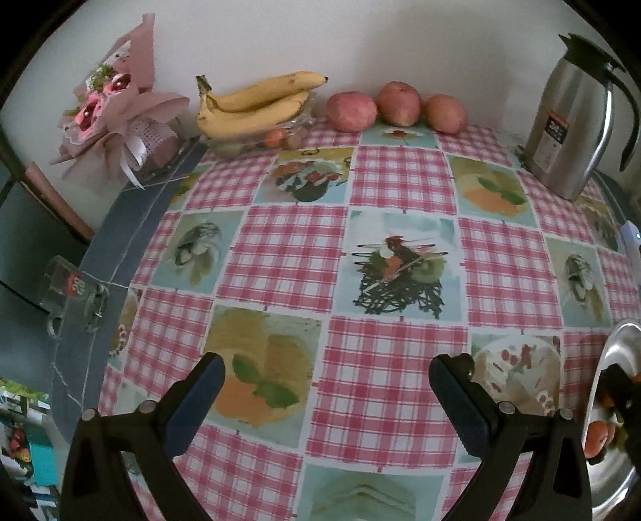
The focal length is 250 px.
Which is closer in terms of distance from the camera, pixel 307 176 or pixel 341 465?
pixel 341 465

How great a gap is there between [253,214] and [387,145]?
209 mm

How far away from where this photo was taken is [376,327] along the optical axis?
20.1 cm

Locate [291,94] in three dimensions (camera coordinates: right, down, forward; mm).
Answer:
(-51, -292, 299)

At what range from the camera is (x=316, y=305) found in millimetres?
219

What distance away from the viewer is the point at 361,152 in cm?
30.3

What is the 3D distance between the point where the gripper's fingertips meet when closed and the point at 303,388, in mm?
80

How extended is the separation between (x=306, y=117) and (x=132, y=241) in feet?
1.114

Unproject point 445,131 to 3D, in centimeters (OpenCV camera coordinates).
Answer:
(19.0, -23.7, 30.0)

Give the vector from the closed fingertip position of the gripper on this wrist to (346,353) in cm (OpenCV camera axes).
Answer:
(1.8, 2.4, 6.6)

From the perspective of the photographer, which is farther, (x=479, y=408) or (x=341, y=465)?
(x=341, y=465)

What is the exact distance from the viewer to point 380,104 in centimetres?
30.8

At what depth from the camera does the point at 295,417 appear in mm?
178

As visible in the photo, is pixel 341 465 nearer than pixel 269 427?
Yes

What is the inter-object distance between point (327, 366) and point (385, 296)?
79 millimetres

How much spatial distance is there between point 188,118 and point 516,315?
660 mm

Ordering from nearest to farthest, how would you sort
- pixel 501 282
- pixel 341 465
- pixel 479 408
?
pixel 479 408
pixel 341 465
pixel 501 282

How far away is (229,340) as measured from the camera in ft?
0.709

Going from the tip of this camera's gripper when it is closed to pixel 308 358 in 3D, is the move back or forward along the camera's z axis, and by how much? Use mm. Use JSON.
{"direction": "forward", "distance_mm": 69}

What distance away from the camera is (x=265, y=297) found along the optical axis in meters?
0.230

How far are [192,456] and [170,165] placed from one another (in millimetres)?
504

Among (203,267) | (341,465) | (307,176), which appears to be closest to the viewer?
(341,465)

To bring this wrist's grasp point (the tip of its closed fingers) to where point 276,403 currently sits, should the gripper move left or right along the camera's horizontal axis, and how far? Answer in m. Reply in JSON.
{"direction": "left", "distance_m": 0.040}

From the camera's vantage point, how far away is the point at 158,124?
11.37 inches

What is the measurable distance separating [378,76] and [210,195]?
13.07 inches

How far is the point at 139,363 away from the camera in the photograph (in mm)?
217

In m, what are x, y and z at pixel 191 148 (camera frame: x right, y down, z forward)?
(-0.287, -0.286, 0.415)
